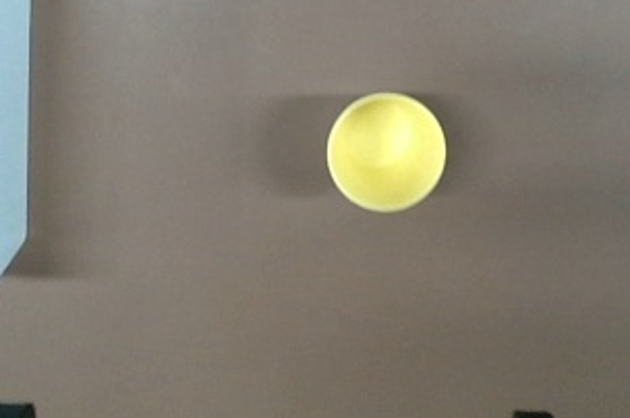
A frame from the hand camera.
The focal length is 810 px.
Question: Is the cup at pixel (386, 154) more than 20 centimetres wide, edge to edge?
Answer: no

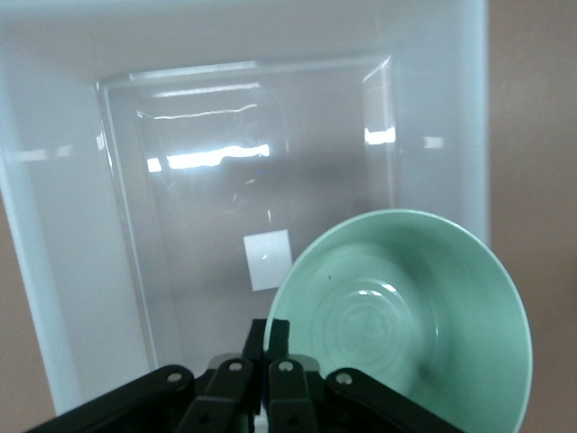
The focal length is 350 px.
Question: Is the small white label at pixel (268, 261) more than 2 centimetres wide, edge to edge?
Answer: yes

